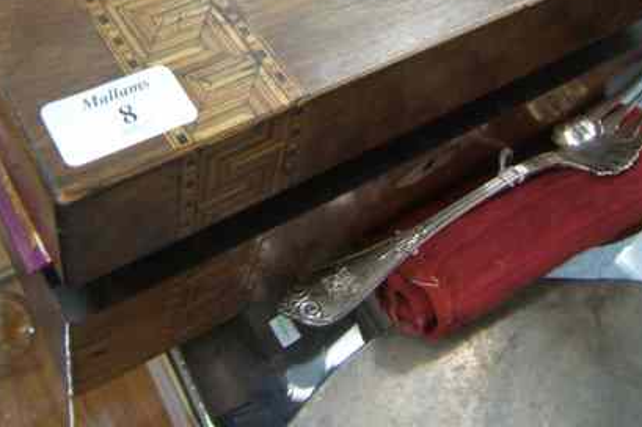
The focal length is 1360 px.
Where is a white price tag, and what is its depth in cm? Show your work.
Location: (116, 115)
Edges: (52, 135), (186, 94)
Span in the image = √((186 - 52)² + (135 - 94)²) = 140 px
Physical span ≈ 4.5 cm
Distance from the camera = focal length × physical span / span in the image = 1360 × 4.5 / 140 = 43.7 cm
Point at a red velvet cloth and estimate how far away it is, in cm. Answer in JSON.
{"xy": [531, 236], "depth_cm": 56.3}
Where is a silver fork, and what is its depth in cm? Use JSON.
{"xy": [575, 149], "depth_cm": 59.5}
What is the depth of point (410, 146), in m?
0.54
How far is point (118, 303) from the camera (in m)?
0.49
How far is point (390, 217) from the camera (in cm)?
58.9
